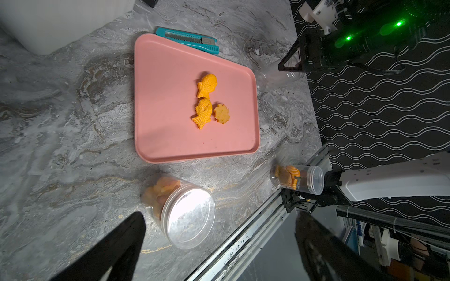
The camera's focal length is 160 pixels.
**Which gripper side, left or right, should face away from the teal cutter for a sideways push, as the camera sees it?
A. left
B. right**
B. right

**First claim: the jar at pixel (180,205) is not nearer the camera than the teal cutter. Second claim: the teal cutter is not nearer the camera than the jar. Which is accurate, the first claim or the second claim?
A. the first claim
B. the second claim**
B. the second claim

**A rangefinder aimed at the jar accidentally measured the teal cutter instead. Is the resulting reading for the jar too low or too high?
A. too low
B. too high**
B. too high

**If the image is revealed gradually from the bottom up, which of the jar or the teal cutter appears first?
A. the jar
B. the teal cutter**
A. the jar

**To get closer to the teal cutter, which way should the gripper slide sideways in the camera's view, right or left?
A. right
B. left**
B. left

